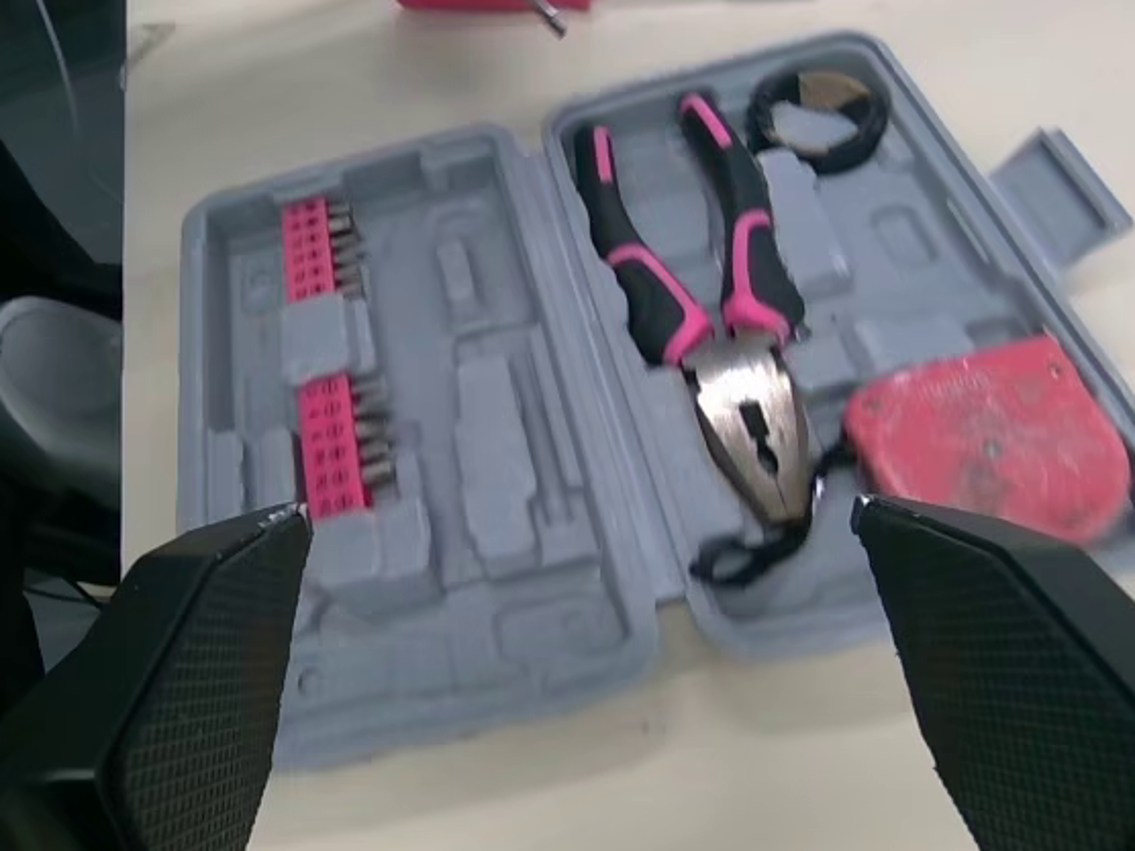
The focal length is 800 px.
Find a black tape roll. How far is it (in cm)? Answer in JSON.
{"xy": [817, 88], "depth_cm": 26.7}
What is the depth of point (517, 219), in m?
0.253
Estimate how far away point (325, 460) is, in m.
0.225
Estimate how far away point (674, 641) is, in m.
0.206
